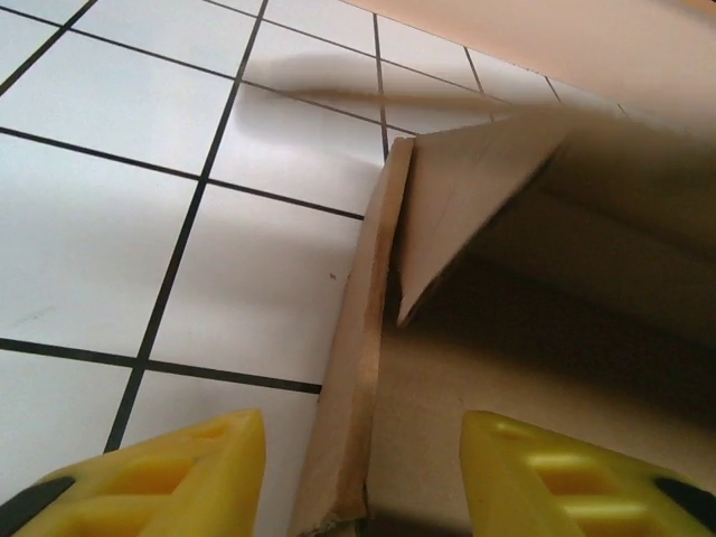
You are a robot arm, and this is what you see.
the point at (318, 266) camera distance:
20.5 cm
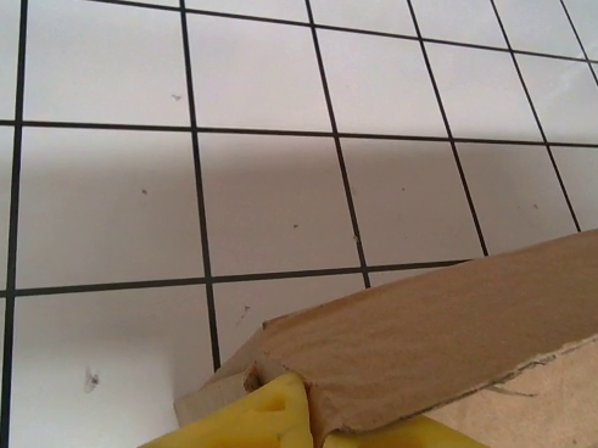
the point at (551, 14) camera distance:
49.3 cm
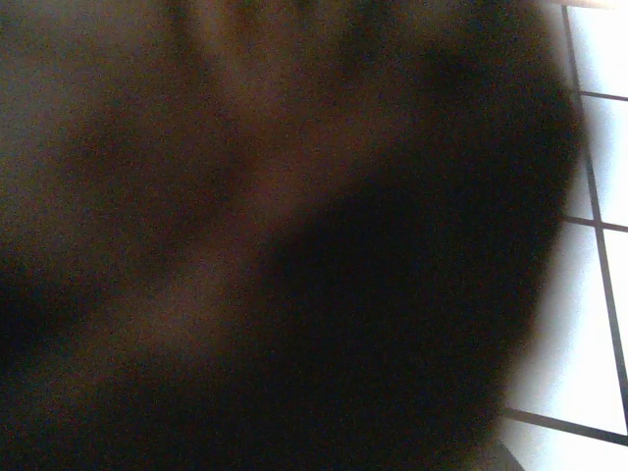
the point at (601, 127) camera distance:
22.8 cm
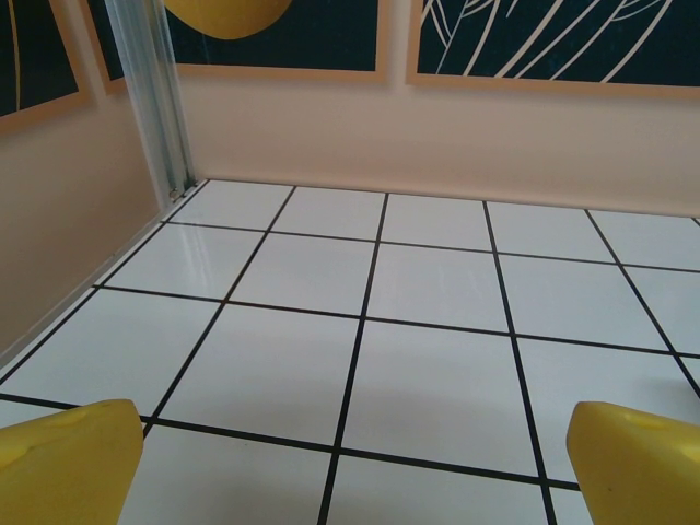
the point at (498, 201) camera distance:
44.2 cm
